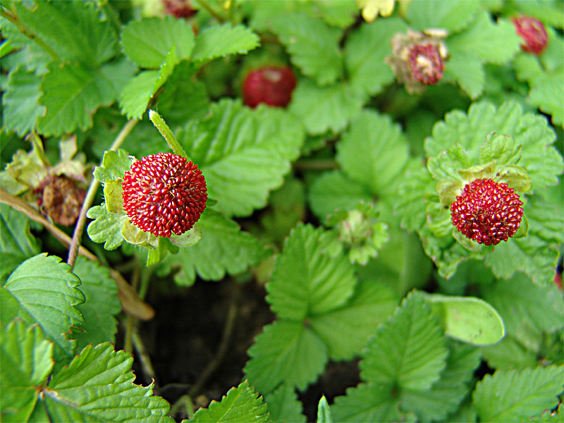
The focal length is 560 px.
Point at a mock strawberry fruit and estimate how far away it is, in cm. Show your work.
Position in the image: (164, 194)
Edges: (123, 182), (205, 206)
Span in pixels = sqrt((205 - 123)**2 + (206 - 182)**2) = 85 px
True span ~ 1.1 cm
Distance = focal length * true span / span in pixels = 560 * 1.1 / 85 = 7.2 cm
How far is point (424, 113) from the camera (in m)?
0.118
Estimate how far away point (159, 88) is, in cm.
9.0
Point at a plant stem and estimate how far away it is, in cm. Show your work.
Position in the image: (93, 194)
Edges: (66, 261), (130, 119)
Span in pixels = sqrt((130 - 66)**2 + (261 - 119)**2) = 156 px
True span ~ 2.4 cm
Distance = focal length * true span / span in pixels = 560 * 2.4 / 156 = 8.6 cm
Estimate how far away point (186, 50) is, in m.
0.093
